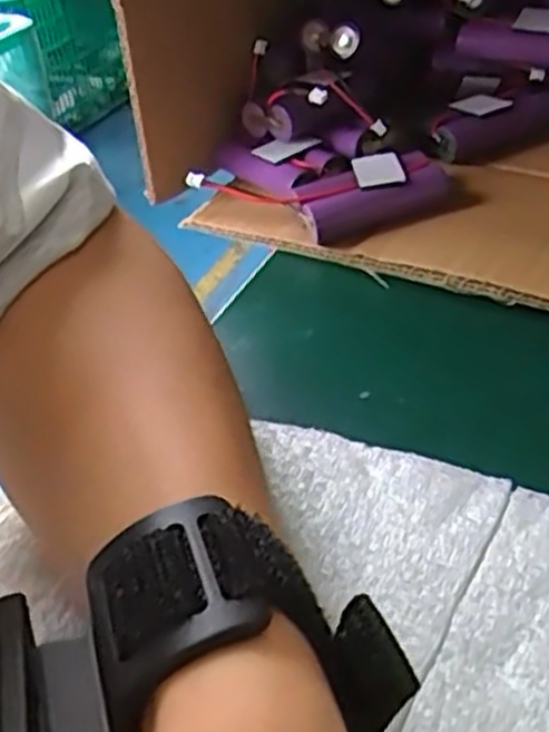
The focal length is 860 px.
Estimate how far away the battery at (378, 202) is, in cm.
39.1
